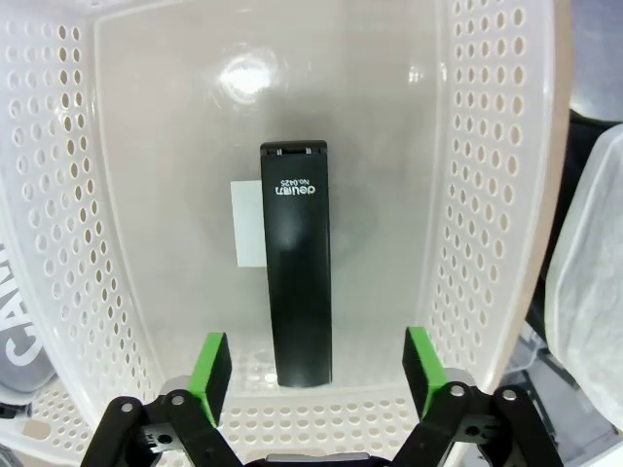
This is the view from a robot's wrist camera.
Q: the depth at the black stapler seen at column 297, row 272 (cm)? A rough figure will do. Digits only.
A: 15
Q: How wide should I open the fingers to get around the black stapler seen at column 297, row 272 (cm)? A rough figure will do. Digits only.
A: 3
